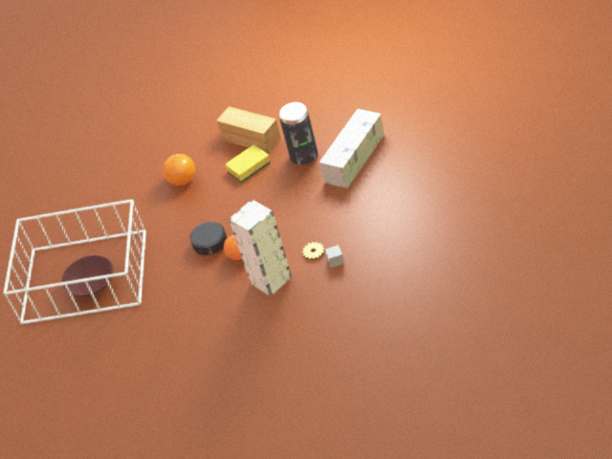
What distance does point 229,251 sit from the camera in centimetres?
266.9

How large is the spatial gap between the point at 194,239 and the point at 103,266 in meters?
0.23

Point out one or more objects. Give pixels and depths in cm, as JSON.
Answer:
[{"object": "gear", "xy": [315, 254], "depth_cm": 265.7}, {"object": "cube", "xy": [335, 256], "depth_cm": 260.9}]

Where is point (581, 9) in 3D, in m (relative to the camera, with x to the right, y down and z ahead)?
(0.747, -0.597, 3.121)

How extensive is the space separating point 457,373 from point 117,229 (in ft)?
3.18

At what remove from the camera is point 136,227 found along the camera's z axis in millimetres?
2746

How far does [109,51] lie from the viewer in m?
3.40

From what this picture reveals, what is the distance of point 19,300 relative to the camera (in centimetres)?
270.0

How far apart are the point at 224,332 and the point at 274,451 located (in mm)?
349

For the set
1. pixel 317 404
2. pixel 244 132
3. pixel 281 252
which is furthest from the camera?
pixel 244 132

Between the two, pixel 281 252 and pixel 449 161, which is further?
pixel 449 161

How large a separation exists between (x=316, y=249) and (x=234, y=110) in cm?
51.9

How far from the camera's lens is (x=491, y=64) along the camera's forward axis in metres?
3.03

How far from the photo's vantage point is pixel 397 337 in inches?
96.70

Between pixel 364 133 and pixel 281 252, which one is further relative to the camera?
pixel 364 133

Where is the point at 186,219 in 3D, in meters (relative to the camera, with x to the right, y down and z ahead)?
(-0.293, -0.025, 2.833)

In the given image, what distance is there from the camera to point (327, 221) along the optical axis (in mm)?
2737

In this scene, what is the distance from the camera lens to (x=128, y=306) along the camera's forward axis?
2.66 metres
